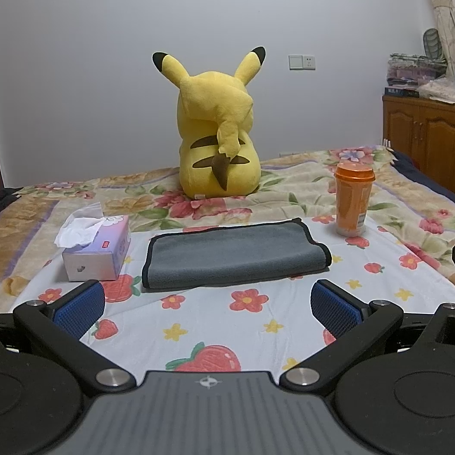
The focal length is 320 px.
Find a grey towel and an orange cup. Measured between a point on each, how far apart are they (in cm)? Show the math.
Grey towel: pixel (282, 249), depth ≈ 53.7 cm
Orange cup: pixel (354, 179), depth ≈ 54.8 cm
Difference across the image ≈ 18.7 cm
Depth difference = 54.8 - 53.7 = 1.1 cm
Distance = sqrt(difference across the image^2 + depth difference^2) = sqrt(18.7^2 + 1.1^2) = 18.7 cm
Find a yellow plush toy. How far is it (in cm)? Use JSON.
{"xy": [220, 161], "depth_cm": 82.8}
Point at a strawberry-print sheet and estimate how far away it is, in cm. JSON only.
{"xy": [253, 327], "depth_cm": 38.6}
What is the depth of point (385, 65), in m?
1.75
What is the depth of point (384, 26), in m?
1.65
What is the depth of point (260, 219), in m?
0.74
